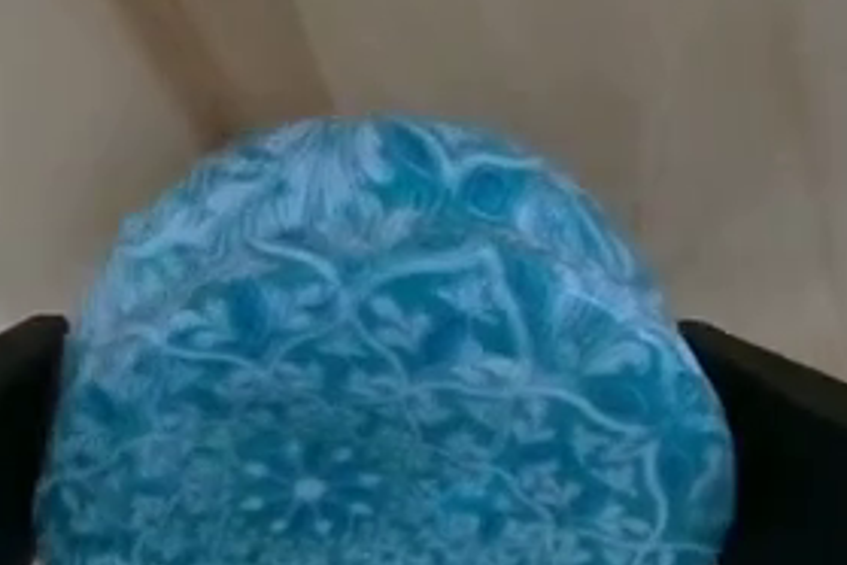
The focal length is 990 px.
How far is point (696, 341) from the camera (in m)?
0.10
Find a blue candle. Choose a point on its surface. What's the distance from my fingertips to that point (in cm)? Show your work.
Where the fingertips would meet: at (380, 363), depth ≈ 10.9 cm
Blue candle: at (380, 417), depth ≈ 7.7 cm
Ahead = object depth - fingertip depth = 7.7 - 10.9 = -3.2 cm
Right of the fingertips ≈ -0.3 cm
Down from the fingertips ≈ -0.1 cm
Distance = √(ahead² + right² + down²) = √((-3.2)² + (-0.3)² + (-0.1)²) = 3.2 cm
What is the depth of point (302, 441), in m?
0.08
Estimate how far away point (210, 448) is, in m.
0.08
